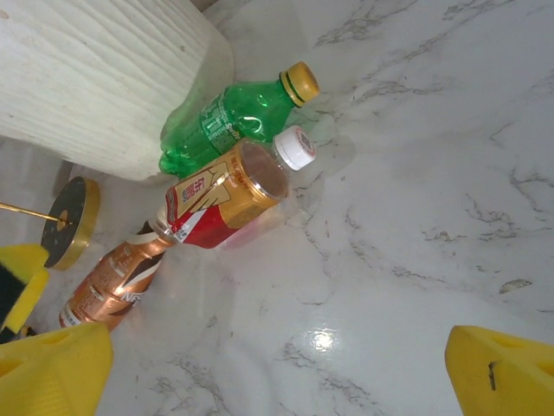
point (138, 365) or point (312, 290) nearer camera: point (312, 290)
distance between point (138, 365) and point (312, 290) (inches): 8.6
camera range to point (175, 145) (inches): 12.3
point (134, 216) distance to camera (inches): 17.3
lens-to-point (506, 16) distance (inches): 8.5
point (506, 16) / point (134, 216) distance (inches): 16.5
